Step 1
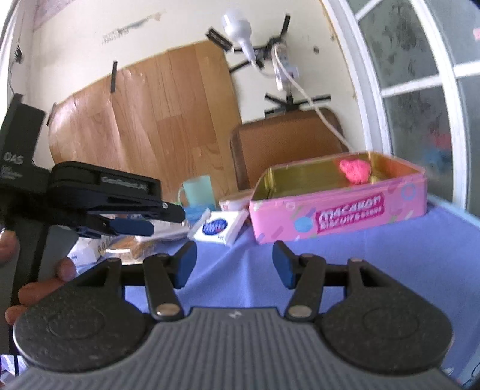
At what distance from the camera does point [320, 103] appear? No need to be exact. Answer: about 0.66 m
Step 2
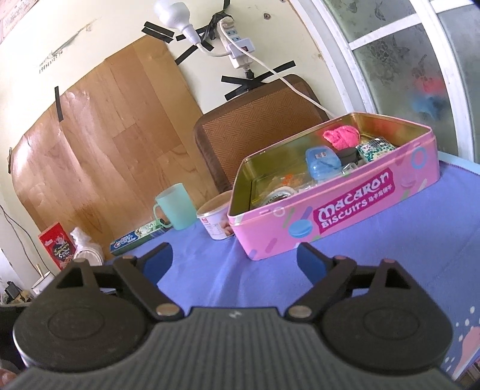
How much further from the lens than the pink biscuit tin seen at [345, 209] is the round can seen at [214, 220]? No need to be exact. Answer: about 0.14 m
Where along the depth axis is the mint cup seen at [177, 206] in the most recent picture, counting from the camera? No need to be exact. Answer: about 0.55 m
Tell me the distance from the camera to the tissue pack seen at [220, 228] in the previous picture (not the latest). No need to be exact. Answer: about 0.41 m
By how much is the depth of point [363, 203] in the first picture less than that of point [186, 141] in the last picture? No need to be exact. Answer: 0.32 m
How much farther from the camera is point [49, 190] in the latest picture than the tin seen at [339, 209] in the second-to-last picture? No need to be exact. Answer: 0.29 m
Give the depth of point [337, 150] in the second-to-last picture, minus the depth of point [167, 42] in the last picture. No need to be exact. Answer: 0.14 m
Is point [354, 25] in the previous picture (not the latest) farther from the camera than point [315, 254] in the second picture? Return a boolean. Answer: true
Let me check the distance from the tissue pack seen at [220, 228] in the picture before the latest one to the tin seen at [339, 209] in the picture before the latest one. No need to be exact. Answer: about 0.21 m
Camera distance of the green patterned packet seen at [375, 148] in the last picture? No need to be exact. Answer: about 0.31 m
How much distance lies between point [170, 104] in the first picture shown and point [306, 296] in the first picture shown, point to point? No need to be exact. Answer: about 0.72 m
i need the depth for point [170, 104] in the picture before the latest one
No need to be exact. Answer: about 0.67 m
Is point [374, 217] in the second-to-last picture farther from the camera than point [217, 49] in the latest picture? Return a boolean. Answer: false
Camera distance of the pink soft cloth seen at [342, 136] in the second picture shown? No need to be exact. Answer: about 0.43 m
